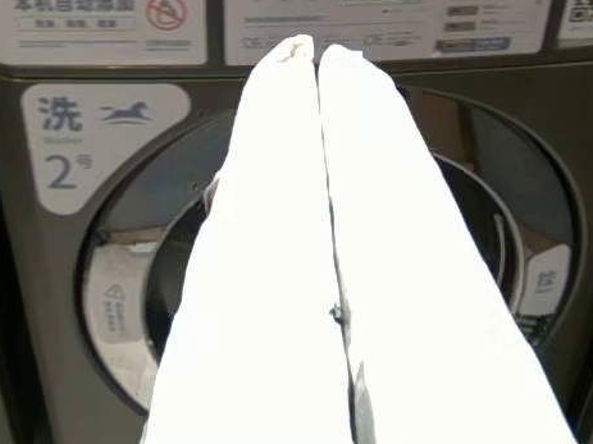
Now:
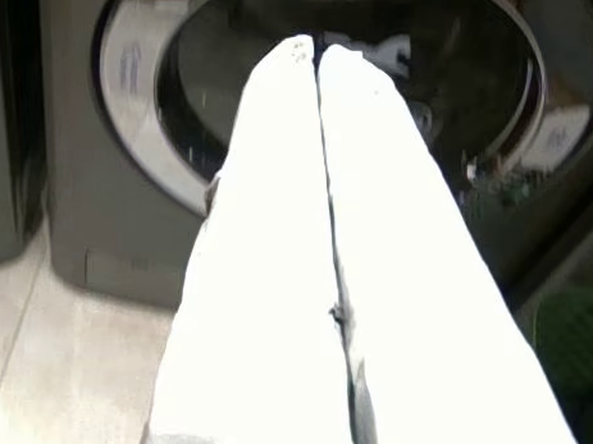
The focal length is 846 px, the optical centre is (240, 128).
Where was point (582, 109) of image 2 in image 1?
[560, 246]
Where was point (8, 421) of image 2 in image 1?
out of view
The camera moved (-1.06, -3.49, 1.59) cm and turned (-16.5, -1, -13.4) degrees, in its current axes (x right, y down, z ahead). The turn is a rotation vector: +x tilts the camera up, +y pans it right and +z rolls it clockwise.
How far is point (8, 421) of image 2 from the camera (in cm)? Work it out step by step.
In image 1: out of view, so can't triangulate
Estimated depth ≈ 120.7 cm
